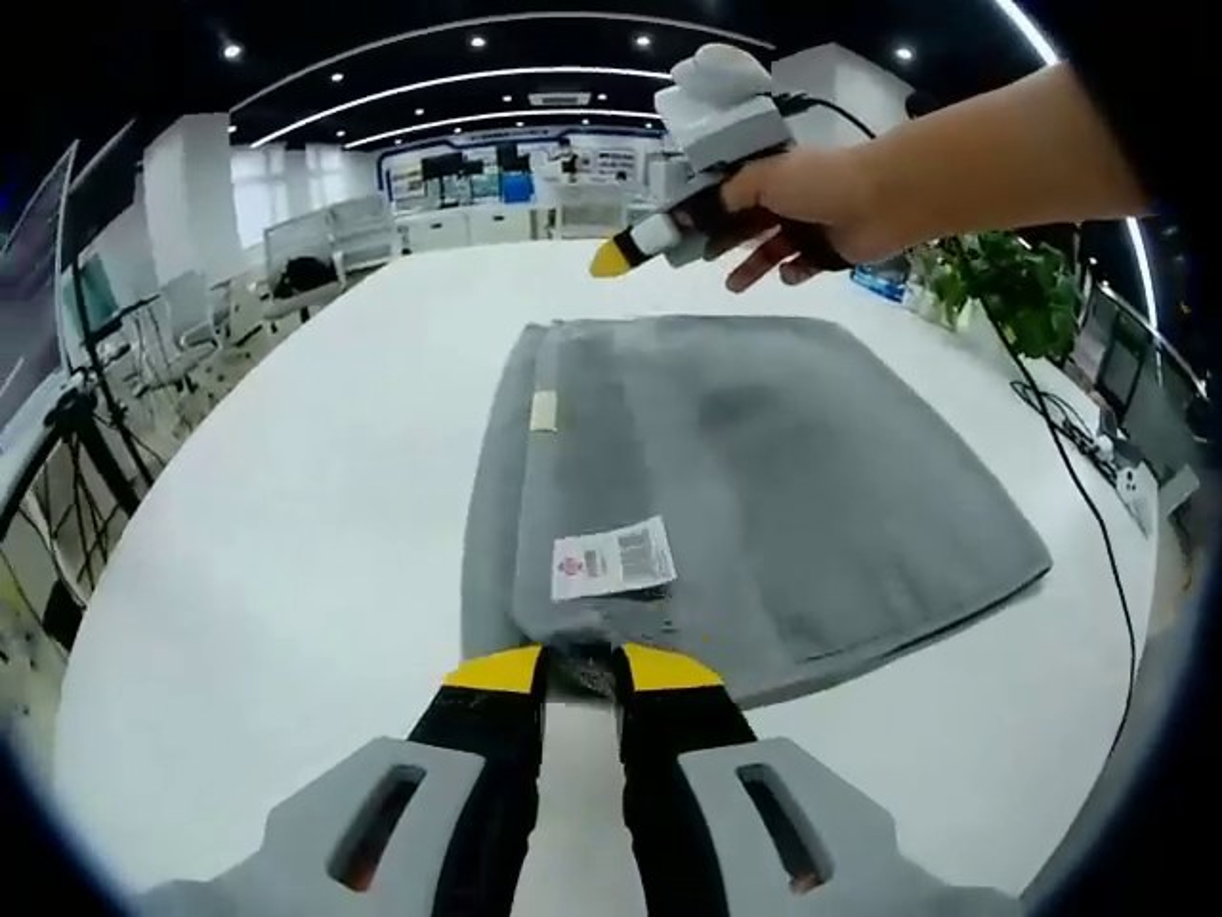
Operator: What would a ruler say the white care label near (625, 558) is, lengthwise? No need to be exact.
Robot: 52 mm
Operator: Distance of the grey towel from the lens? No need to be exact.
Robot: 185 mm
